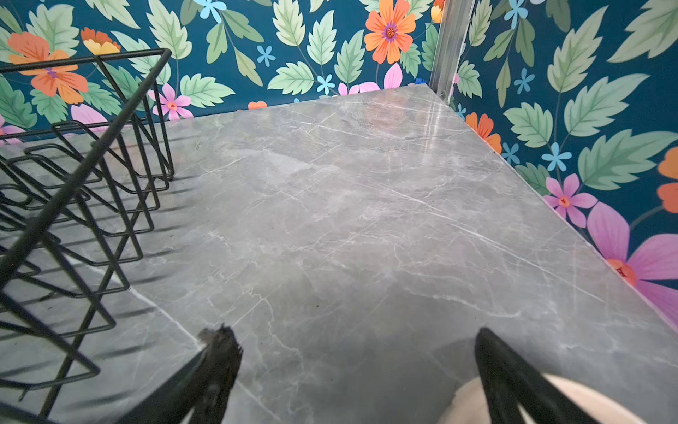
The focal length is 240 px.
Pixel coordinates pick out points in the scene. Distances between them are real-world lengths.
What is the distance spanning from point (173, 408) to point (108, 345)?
0.562 ft

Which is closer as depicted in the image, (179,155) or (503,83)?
(179,155)

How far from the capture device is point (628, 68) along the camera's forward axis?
21.1 cm

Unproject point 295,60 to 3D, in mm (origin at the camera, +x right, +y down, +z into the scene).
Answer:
(-98, -223, 390)

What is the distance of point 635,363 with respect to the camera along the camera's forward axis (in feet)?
0.49

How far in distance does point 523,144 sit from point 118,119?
0.42 m

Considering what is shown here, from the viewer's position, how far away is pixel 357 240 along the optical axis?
0.712 ft

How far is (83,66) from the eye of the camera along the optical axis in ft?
1.10

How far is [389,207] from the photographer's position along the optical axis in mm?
242

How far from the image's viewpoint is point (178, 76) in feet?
1.20

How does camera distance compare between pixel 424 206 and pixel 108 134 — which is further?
pixel 424 206

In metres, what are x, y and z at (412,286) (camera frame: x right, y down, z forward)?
(0.046, 0.060, 0.189)

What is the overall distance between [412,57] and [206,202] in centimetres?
39.9

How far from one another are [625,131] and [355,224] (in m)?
0.27

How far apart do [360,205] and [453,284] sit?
0.11 meters

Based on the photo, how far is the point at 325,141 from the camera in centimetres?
31.9

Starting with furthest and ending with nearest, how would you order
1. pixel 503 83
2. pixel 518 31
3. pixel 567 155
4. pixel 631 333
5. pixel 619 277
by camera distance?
pixel 503 83 → pixel 518 31 → pixel 567 155 → pixel 619 277 → pixel 631 333

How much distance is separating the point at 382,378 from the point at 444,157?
23.2cm

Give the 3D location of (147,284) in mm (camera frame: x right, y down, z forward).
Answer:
(-171, 61, 196)

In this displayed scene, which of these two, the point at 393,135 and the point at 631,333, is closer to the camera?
the point at 631,333

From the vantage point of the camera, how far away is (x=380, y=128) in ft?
1.11

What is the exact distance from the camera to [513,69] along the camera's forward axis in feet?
1.05

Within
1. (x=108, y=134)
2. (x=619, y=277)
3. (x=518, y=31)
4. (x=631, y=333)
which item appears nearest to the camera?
(x=108, y=134)
